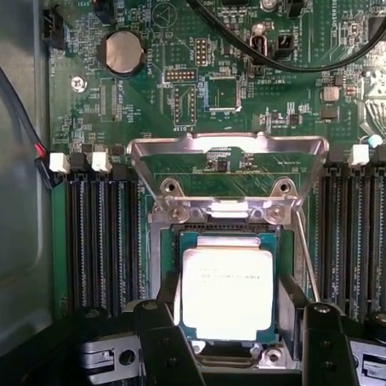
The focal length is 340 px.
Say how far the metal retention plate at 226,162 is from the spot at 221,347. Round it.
approx. 0.09 metres
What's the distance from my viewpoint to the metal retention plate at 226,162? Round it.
approx. 0.17 metres
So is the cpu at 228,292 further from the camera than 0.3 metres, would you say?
no
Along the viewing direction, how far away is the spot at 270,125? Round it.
approx. 0.16 metres
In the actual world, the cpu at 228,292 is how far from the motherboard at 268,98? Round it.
approx. 0.09 metres
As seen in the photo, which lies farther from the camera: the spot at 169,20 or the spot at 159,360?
the spot at 169,20
